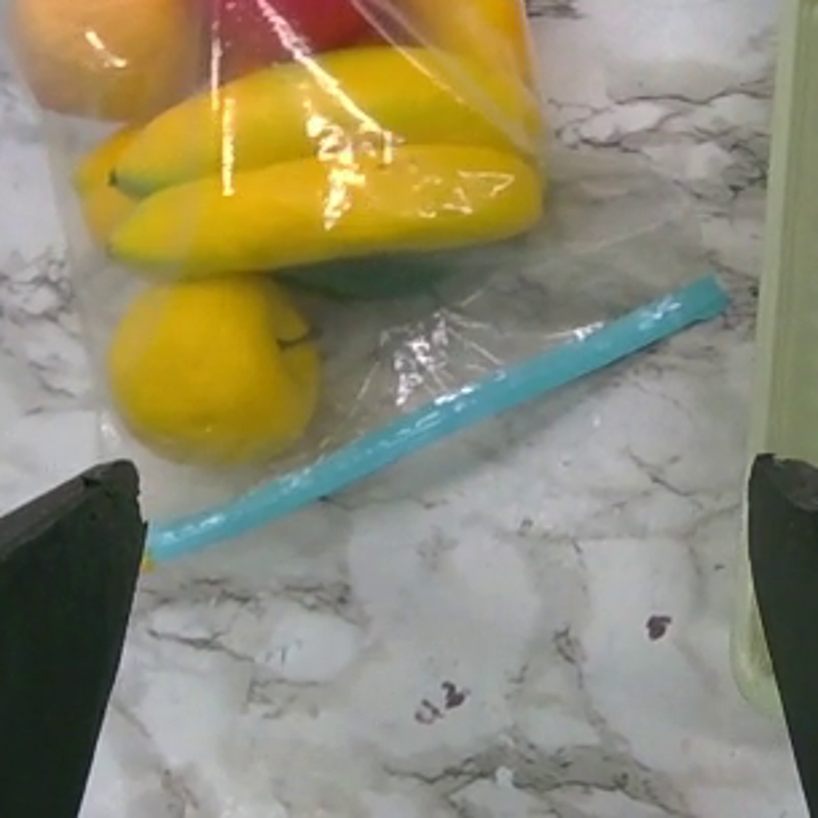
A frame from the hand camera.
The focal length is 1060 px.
If this image were shown on a transparent display and viewed from its front, is the large yellow round fruit at [210, 360] to the right or left of the banana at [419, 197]?
Options: left | right
Answer: left
If the large yellow round fruit at [210, 360] and the banana were accidentally swapped, on which side of the large yellow round fruit at [210, 360] would the banana then be, right or left?
Options: right | left
Answer: left
If y coordinates were measured upward from the bottom edge of the photo, which of the large yellow round fruit at [210, 360] or the banana would have the smaller y?
Options: the large yellow round fruit | the banana
Answer: the large yellow round fruit
If a loop walks image rows from top to bottom, which of the large yellow round fruit at [210, 360] or the banana does it hit first?
Options: the large yellow round fruit | the banana
Answer: the banana
